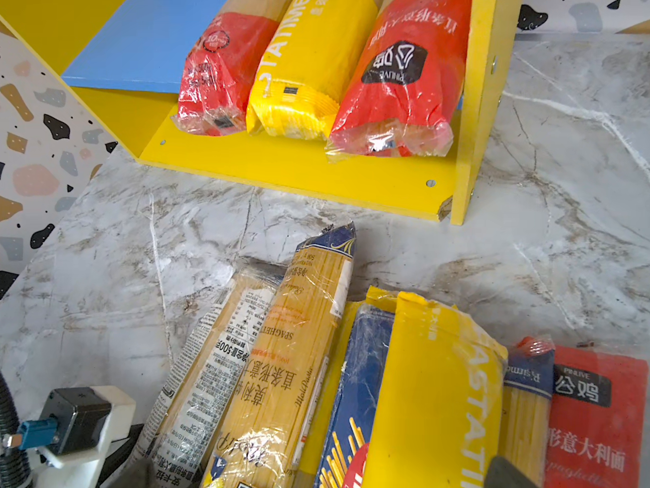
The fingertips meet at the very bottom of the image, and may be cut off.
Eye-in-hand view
Along the direction of approach, how far does the red pack at pixel (x=595, y=433) lie ahead of the tips, in cm? Leave out the unit.
9.3

Is the yellow pack at pixel (x=310, y=58) at a distance of less than 20 centimeters from the tips of the gripper fingers? Answer yes or no.
no

You're trying to reach the red pack at pixel (x=595, y=433). Move left or right?
right

